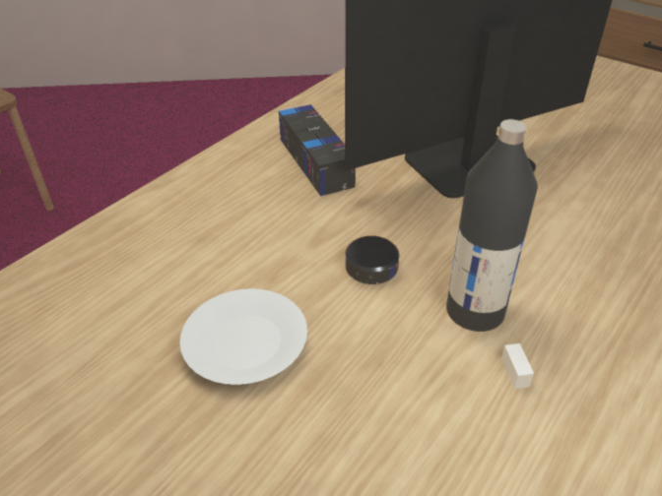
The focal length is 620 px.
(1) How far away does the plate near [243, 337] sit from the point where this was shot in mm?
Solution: approx. 881 mm
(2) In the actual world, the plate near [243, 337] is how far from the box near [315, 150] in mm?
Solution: approx. 405 mm
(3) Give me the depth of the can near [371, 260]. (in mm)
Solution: approx. 954 mm
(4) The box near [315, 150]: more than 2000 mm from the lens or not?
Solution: no
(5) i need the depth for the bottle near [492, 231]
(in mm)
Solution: approx. 767 mm
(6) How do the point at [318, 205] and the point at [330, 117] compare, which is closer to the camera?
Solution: the point at [318, 205]
